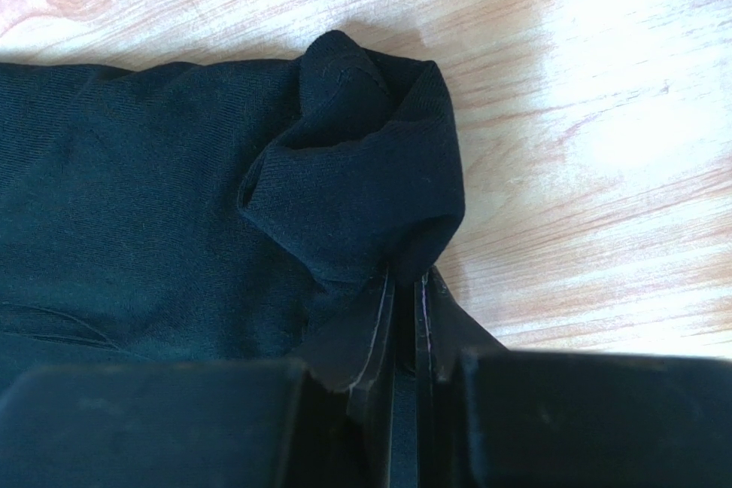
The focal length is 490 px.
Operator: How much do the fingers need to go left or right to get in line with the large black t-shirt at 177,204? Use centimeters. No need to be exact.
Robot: Left by 7 cm
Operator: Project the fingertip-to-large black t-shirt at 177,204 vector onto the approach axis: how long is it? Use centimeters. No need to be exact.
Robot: 2 cm
